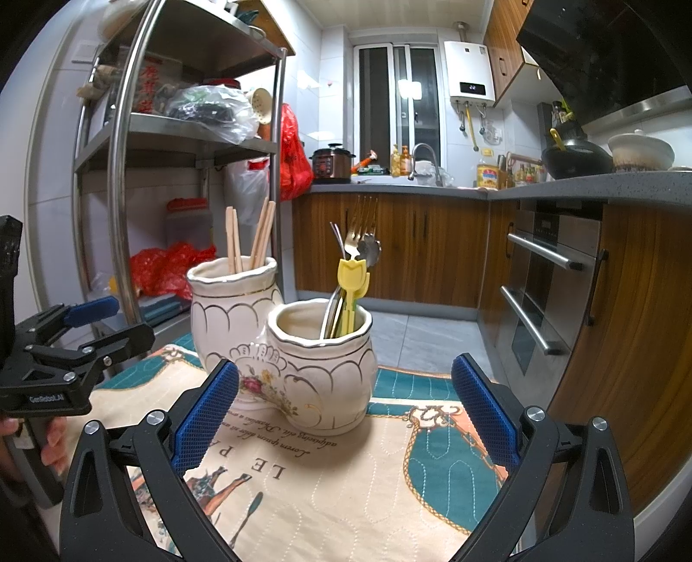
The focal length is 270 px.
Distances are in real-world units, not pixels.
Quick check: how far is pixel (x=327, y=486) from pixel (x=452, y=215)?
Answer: ~147.5 centimetres
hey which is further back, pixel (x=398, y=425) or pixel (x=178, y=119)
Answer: Pixel (x=178, y=119)
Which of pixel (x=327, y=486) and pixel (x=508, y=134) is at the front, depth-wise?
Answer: Pixel (x=327, y=486)
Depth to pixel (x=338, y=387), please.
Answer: ~17.8 centimetres
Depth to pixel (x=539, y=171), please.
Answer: ~127.7 centimetres
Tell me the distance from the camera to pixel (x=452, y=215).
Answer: ~138.2 centimetres
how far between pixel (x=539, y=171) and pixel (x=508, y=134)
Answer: ~39.8 centimetres
